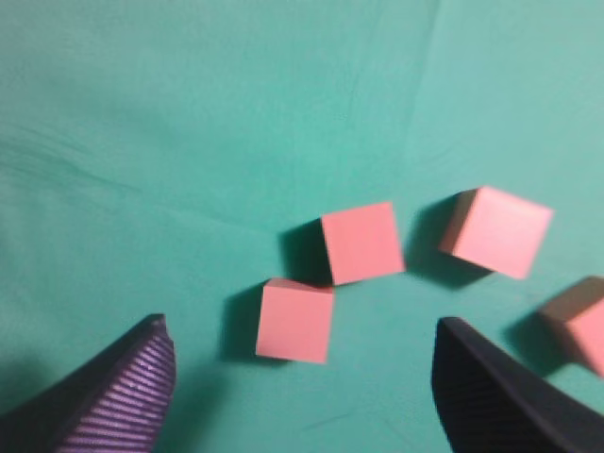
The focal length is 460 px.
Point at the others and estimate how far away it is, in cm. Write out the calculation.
Position in the image: (361, 242)
Edges: (327, 250), (399, 235)
Size in pixels = √((399 - 327)² + (250 - 235)²) = 74 px
True size ≈ 3.2 cm
Distance = focal length × true size / size in pixels = 460 × 3.2 / 74 = 19.9 cm
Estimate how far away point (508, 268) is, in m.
0.198
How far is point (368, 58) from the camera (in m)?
0.226
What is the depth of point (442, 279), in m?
0.227
